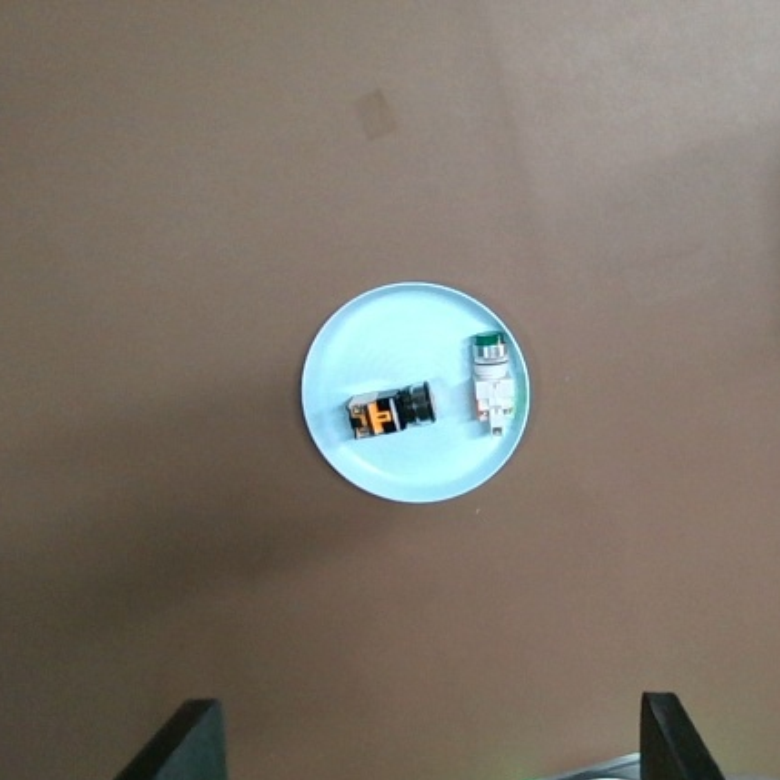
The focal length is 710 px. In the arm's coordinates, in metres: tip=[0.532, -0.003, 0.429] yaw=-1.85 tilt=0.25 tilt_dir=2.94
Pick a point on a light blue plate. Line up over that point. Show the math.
Light blue plate: at (406, 335)
Spot straight below the gripper: (458, 342)
Offset right in the image ≈ -0.042 m
Offset up in the image ≈ 0.007 m
Image right, in the arm's axes = (cos(yaw), sin(yaw)) = (cos(-1.85), sin(-1.85)) = (-0.276, -0.961)
Image up, in the arm's axes = (-sin(yaw), cos(yaw)) = (0.961, -0.276)
Move = offset right · image right + offset up · image up = -0.042 · (-0.276, -0.961) + 0.007 · (0.961, -0.276) = (0.018, 0.038) m
Goal = tip + move = (0.532, -0.003) + (0.018, 0.038) = (0.550, 0.035) m
Distance to move = √(0.018² + 0.038²) = 0.042 m
Lined up before the move (within 0.02 m)? 0.042 ≥ 0.02, so no
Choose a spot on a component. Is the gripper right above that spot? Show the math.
Component: at (377, 413)
Spot straight below the gripper: (458, 342)
Offset right in the image ≈ -0.066 m
Offset up in the image ≈ -0.051 m
Image right, in the arm's axes = (cos(yaw), sin(yaw)) = (cos(-1.85), sin(-1.85)) = (-0.276, -0.961)
Image up, in the arm's axes = (-sin(yaw), cos(yaw)) = (0.961, -0.276)
Move = offset right · image right + offset up · image up = -0.066 · (-0.276, -0.961) + (-0.051) · (0.961, -0.276) = (-0.031, 0.078) m
Goal = tip + move = (0.532, -0.003) + (-0.031, 0.078) = (0.501, 0.075) m
Distance to move = √((-0.031)² + 0.078²) = 0.084 m
Lined up (within 0.02 m)? 0.084 ≥ 0.02, so no
